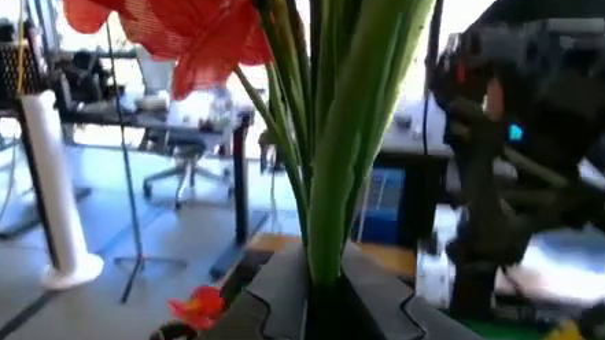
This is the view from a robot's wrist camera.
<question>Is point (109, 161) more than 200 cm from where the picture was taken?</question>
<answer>Yes</answer>
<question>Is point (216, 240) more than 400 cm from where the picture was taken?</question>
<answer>No</answer>
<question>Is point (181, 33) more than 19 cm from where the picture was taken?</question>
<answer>No</answer>
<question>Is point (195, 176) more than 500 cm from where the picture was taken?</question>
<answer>No</answer>
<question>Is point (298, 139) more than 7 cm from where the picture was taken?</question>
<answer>Yes</answer>
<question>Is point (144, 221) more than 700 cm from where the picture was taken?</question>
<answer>No</answer>
